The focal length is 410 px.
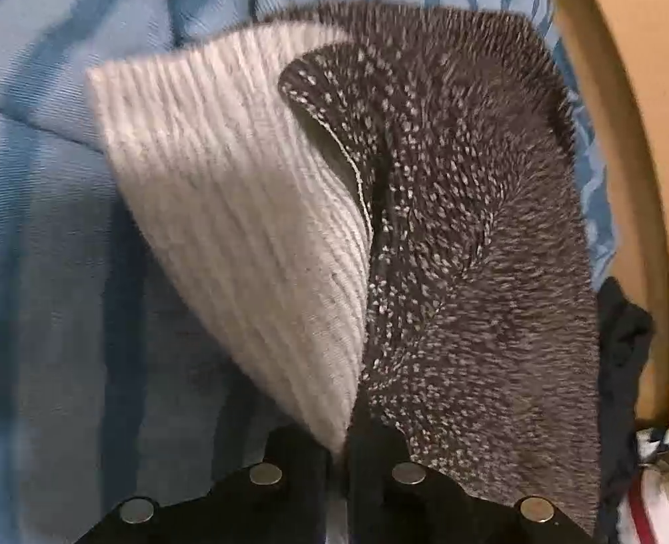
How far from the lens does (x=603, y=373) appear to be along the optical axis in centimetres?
36.2

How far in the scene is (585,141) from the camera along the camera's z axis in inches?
13.76

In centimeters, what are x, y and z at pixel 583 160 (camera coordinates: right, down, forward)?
(25.0, -11.3, 34.7)

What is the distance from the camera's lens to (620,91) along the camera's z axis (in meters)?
0.324

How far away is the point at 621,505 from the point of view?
1.516 feet

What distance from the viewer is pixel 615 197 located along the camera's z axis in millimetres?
396

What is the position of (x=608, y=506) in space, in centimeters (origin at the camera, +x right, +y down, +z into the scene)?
(38.6, 32.8, 41.1)

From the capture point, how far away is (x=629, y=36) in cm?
27.5

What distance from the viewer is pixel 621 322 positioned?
399mm

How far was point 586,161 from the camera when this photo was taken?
350mm

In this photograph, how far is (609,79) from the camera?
1.070ft

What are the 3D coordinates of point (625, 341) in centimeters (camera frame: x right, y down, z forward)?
(34.5, 8.1, 39.2)
